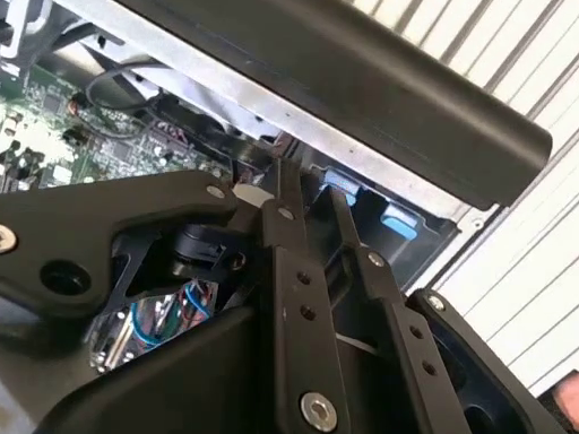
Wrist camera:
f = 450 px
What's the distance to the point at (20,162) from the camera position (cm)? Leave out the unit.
35.3
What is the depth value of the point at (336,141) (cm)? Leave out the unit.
17.2
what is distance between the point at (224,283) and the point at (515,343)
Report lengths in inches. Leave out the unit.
16.0
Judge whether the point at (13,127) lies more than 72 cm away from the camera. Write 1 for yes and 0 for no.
0
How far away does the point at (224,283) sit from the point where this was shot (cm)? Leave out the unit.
11.2
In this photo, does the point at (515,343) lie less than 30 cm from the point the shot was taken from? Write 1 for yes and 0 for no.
0
